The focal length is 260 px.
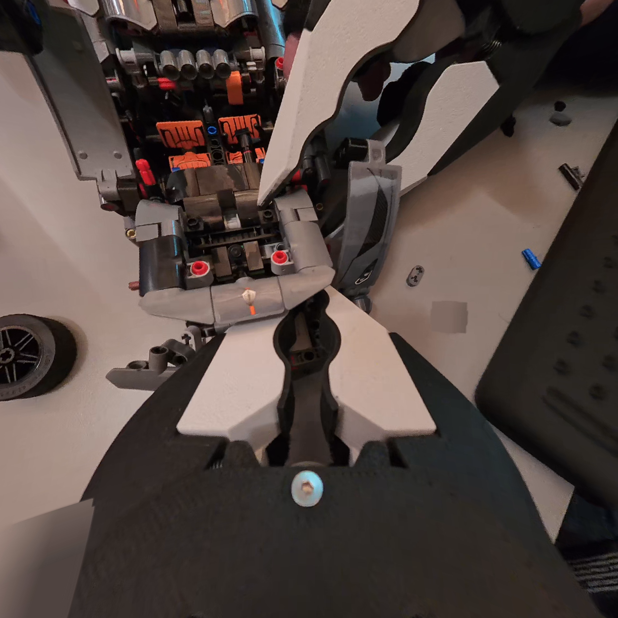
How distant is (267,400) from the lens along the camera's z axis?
0.230ft

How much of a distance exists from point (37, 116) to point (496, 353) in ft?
1.13

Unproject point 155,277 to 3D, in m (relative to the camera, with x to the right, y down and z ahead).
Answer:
(-0.055, -0.011, 0.093)

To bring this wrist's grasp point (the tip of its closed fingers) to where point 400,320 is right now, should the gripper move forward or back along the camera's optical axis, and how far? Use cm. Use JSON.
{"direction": "forward", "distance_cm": 2.0}

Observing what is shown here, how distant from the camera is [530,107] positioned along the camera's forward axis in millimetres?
229

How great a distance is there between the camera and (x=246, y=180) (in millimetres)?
131

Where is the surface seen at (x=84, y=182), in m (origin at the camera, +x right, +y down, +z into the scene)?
(-0.145, -0.081, 0.167)

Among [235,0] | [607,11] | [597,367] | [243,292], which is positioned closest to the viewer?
[243,292]

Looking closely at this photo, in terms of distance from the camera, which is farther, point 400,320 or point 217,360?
point 400,320

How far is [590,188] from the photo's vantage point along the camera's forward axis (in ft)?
0.67

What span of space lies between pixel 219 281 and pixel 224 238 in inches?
0.88

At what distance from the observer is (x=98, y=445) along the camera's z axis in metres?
0.14

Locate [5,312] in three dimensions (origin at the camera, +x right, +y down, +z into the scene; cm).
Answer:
(-16.9, 0.2, 14.5)

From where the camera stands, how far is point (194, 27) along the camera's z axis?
0.385 ft

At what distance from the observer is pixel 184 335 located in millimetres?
146

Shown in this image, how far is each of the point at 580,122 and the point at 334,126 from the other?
22.7cm

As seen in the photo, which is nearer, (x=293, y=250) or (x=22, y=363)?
(x=293, y=250)

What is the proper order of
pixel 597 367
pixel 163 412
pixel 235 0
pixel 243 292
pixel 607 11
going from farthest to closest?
1. pixel 607 11
2. pixel 597 367
3. pixel 235 0
4. pixel 243 292
5. pixel 163 412

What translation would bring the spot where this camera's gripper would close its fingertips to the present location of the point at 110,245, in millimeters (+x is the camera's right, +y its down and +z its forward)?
(-122, -24, 8)

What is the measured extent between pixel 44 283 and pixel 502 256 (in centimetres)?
30.1

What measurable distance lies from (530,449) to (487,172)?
0.20 meters

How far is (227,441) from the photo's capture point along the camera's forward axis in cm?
6.2

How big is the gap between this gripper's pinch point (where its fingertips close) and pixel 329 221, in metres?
0.04

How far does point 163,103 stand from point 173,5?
0.123ft

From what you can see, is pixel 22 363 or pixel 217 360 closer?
pixel 217 360

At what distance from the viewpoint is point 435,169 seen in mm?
123

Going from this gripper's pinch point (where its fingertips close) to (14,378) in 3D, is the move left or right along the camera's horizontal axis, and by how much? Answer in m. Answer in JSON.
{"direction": "left", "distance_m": 0.144}
